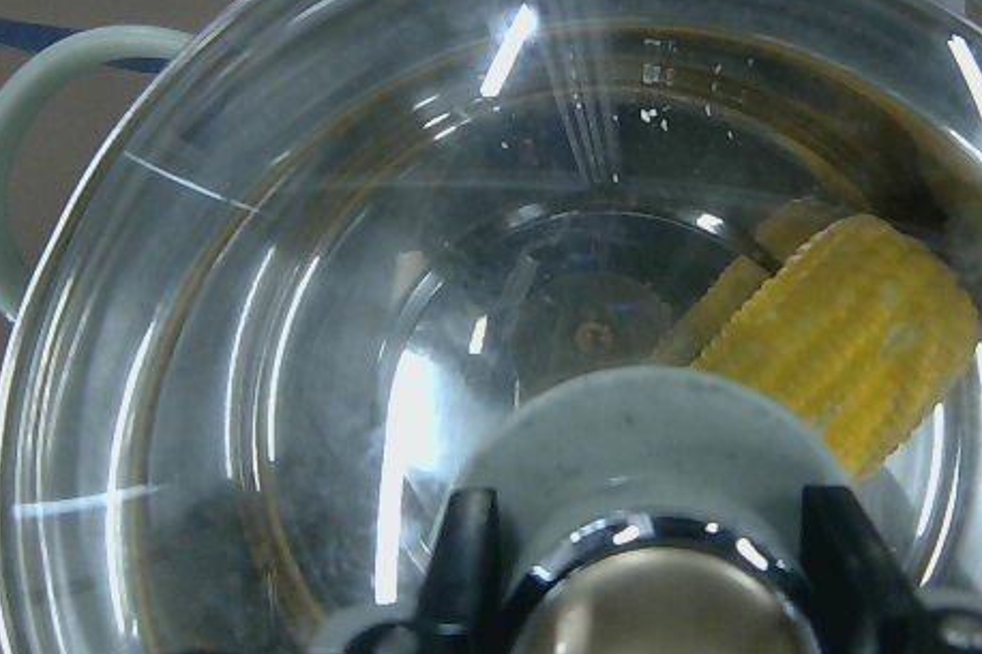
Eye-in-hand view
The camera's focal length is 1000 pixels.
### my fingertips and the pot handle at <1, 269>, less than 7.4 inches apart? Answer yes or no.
yes

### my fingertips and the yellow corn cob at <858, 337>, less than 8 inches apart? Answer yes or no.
yes

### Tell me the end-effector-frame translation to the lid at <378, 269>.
left by 2.5 inches, up by 0.9 inches, forward by 4.2 inches

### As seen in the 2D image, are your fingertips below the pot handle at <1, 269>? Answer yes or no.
yes

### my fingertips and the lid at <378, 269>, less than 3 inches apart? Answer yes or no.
no

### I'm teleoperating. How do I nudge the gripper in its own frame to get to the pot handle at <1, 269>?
left by 5.0 inches, up by 1.4 inches, forward by 1.7 inches

